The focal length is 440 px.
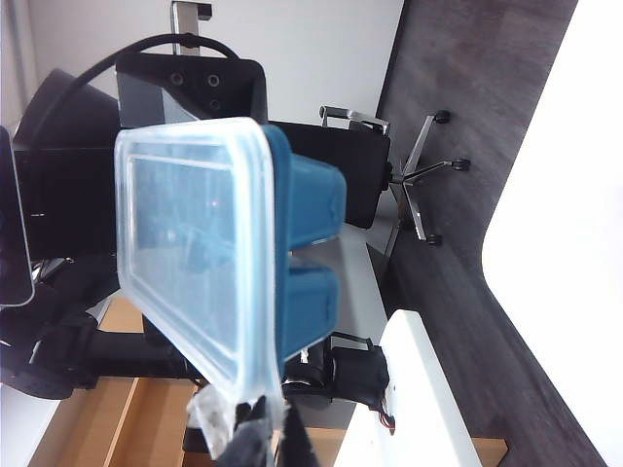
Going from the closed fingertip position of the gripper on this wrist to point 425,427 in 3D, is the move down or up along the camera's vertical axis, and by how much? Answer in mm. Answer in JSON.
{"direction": "down", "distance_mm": 144}

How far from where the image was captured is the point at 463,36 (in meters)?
2.248

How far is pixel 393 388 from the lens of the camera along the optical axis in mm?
493

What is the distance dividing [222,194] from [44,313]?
0.374 m

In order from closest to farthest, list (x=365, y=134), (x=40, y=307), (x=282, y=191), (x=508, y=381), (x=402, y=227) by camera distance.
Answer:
(x=282, y=191)
(x=40, y=307)
(x=508, y=381)
(x=365, y=134)
(x=402, y=227)

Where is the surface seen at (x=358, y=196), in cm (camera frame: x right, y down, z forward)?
(20.5, -17.8, 217.5)

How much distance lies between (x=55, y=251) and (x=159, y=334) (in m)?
0.059

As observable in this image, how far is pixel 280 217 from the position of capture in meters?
0.098

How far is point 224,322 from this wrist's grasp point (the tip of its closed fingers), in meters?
0.024

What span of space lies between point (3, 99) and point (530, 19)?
10.353ft

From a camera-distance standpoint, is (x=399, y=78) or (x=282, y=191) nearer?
(x=282, y=191)

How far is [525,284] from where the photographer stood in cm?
43.0

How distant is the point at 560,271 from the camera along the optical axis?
0.385 meters

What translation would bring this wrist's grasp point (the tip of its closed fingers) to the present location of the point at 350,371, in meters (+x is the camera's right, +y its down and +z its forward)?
(0.048, 0.124, 0.417)

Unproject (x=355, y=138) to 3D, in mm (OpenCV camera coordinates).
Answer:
(183, -443, 2093)

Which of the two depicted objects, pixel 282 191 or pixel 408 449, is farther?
pixel 408 449

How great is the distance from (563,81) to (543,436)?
1.268m

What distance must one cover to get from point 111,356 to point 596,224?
492 millimetres

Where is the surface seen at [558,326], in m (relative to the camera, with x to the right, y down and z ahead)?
(0.205, 0.080, 0.379)

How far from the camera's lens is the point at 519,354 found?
1.496m

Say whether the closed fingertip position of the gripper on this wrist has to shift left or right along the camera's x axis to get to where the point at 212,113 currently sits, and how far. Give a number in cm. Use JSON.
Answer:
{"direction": "left", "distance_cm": 3.8}

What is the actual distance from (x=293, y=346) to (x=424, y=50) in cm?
298.4

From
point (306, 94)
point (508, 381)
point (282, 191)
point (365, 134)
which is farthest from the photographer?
point (306, 94)

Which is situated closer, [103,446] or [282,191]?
[282,191]

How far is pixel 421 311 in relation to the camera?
7.577ft

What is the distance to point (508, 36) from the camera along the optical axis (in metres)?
1.829

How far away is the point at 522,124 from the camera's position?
65.38 inches
